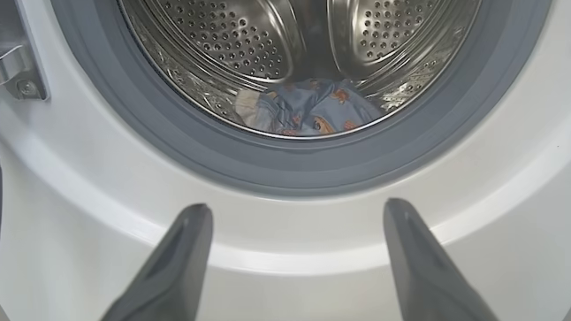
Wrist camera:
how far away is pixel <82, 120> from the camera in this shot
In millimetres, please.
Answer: 327 millimetres.
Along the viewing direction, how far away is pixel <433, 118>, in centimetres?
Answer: 33.8 centimetres.
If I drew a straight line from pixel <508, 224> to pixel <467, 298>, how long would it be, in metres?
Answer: 0.335 metres.
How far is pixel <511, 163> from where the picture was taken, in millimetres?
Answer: 348 millimetres.
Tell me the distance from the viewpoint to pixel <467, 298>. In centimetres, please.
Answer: 7.2 centimetres.
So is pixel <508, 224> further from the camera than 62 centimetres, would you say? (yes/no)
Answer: No.
